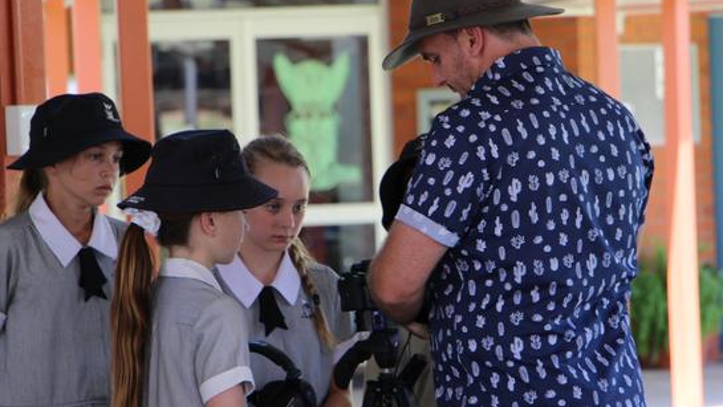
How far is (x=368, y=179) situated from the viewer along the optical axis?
65.0ft

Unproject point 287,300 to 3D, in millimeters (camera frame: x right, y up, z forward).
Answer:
(-152, -198, 5881)

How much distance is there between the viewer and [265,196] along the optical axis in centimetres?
530

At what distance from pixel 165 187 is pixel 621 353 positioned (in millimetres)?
922

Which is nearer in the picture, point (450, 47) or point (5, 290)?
point (450, 47)

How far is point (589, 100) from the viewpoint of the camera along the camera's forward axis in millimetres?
4862

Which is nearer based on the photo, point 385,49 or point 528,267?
point 528,267

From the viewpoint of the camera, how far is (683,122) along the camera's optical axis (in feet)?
50.5

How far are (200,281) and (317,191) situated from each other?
14710mm

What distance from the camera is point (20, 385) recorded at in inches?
237

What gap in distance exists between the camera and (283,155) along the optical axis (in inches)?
241

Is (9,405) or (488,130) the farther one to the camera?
(9,405)

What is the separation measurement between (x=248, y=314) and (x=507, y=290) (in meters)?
1.22

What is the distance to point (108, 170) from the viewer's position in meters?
6.27

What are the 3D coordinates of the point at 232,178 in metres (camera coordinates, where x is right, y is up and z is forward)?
(-0.24, 0.05, 5.30)

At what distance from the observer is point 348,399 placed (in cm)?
587

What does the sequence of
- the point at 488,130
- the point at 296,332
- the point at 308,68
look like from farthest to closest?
the point at 308,68
the point at 296,332
the point at 488,130

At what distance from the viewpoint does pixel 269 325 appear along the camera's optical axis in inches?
227

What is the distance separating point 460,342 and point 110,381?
111 centimetres

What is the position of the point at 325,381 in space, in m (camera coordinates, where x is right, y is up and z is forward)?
(-0.07, -0.37, 5.96)

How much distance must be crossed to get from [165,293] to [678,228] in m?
10.5

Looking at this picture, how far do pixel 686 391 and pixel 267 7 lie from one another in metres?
4.99

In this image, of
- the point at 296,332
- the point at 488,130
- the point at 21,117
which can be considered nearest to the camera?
the point at 488,130
